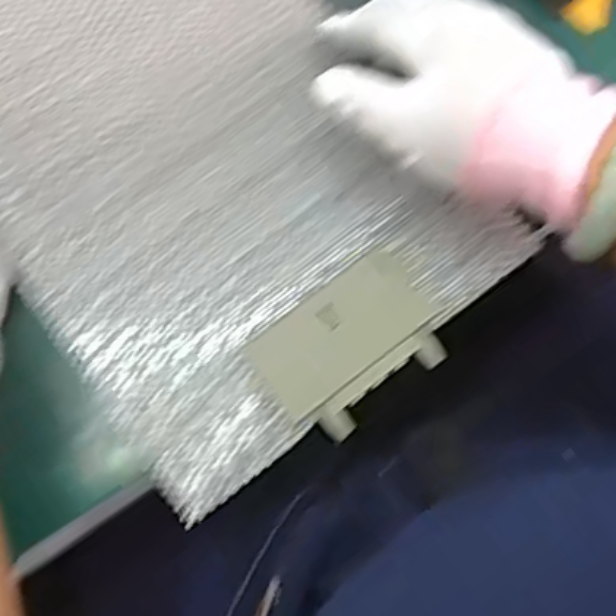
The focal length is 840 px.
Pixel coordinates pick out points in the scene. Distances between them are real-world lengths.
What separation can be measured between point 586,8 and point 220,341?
0.248m

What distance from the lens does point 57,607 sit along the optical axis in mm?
443

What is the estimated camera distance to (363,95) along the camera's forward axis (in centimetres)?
35.1

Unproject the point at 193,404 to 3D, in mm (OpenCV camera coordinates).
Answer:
(-51, 43, 372)

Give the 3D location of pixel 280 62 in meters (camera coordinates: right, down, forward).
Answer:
(-0.014, -0.123, 0.411)

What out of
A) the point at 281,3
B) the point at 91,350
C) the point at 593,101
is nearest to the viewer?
the point at 593,101

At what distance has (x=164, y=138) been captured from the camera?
40.9 centimetres

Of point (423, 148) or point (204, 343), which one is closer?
point (423, 148)

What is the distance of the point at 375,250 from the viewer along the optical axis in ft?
1.279

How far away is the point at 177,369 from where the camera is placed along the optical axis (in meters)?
0.376

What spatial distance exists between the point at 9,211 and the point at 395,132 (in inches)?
7.30

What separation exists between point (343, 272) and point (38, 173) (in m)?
0.155

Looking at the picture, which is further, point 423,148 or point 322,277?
point 322,277

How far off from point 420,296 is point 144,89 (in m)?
0.173

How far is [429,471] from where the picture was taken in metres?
0.409

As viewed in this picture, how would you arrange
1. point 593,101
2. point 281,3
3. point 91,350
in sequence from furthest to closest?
point 281,3, point 91,350, point 593,101

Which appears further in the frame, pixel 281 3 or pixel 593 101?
pixel 281 3

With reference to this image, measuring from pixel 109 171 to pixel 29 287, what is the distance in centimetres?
7.0

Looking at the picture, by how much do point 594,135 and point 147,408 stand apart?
8.50 inches

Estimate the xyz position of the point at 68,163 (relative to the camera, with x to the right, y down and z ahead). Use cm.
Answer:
(-11.7, -7.1, 40.1)

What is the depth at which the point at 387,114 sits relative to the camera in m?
0.343

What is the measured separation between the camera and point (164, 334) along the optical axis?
38.0 centimetres

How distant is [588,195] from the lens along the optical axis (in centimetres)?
31.8
